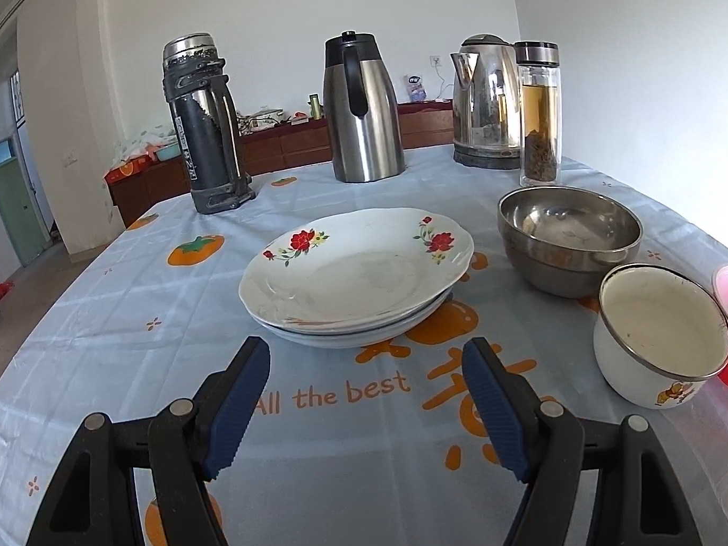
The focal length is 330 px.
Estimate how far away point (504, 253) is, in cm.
29.7
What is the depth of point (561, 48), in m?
1.638
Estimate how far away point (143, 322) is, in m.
0.281
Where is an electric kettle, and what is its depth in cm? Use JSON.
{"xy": [359, 94], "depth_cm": 44.2}
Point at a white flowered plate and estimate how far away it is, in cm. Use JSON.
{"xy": [359, 269], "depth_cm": 28.4}
